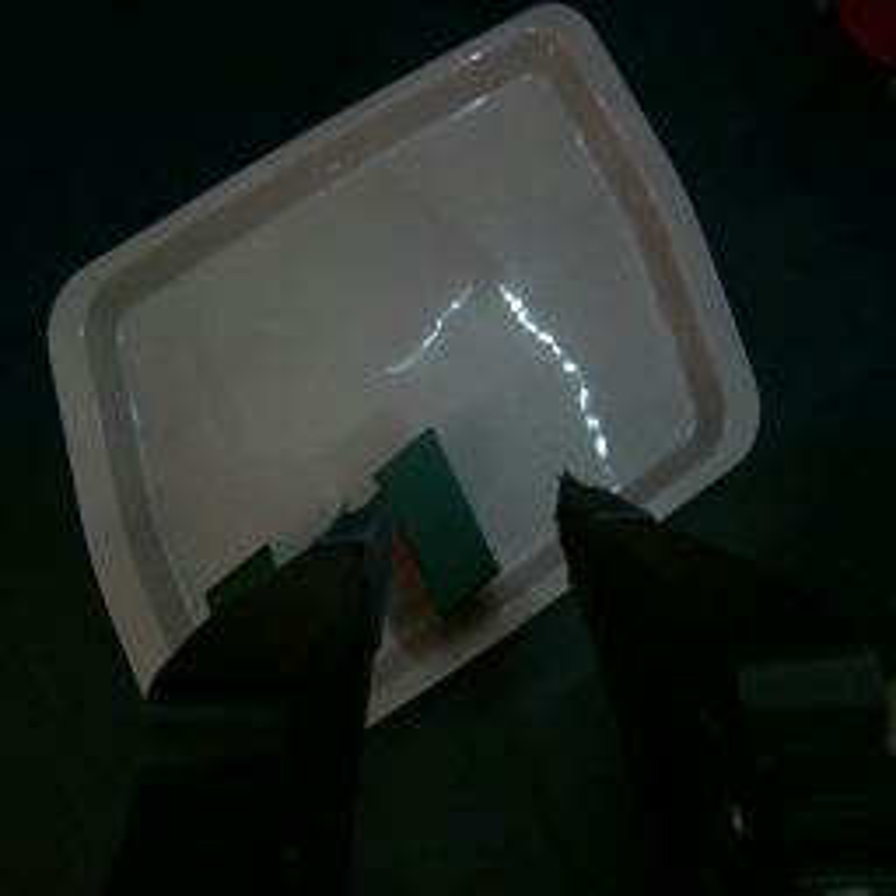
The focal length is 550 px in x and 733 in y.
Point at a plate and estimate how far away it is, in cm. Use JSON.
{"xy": [246, 299], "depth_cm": 19.6}
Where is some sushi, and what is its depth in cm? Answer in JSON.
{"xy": [435, 526], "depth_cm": 15.1}
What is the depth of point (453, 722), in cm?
17.6
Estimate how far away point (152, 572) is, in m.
0.176
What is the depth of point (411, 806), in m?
0.172
